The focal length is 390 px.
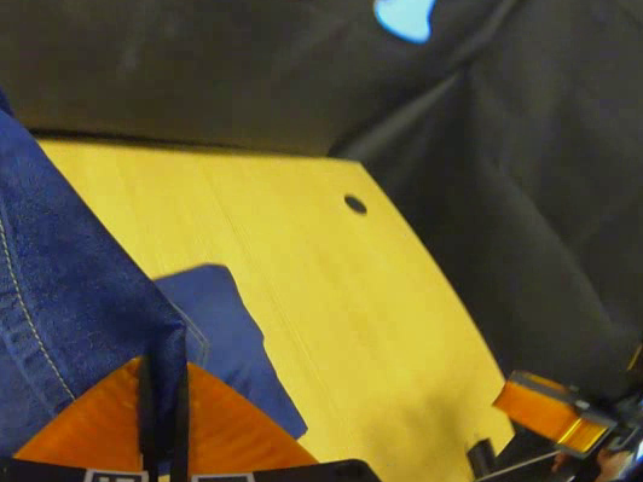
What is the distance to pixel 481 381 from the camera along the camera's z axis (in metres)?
0.591

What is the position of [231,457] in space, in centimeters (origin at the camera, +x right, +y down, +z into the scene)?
(-1.7, 6.3, 8.3)

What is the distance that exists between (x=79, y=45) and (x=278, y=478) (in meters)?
0.476

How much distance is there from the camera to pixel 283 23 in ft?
1.459

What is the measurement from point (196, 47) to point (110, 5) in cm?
13.1

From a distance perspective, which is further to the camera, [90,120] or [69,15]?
[90,120]

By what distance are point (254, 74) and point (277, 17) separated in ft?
0.345

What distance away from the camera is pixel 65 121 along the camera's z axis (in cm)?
40.1

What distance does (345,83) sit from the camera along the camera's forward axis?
2.052 ft

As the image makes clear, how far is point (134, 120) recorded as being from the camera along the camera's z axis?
1.525 feet

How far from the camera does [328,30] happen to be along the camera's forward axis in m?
0.496

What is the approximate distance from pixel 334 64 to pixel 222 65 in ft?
0.644

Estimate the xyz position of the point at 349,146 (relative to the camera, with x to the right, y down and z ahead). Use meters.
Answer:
(0.071, -0.229, 0.834)

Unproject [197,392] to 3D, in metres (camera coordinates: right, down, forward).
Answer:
(-0.037, 0.058, 0.116)

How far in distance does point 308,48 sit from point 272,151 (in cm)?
24.4

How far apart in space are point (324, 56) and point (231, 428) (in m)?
0.582

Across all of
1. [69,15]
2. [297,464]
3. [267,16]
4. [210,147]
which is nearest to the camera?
[297,464]

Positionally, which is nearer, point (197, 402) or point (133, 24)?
point (197, 402)

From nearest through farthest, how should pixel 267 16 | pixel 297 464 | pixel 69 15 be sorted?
pixel 297 464 < pixel 69 15 < pixel 267 16

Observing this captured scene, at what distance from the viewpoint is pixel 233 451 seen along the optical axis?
8.6 cm

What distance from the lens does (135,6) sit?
315 millimetres

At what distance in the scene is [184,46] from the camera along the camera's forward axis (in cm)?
40.0

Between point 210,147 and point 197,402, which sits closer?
point 197,402
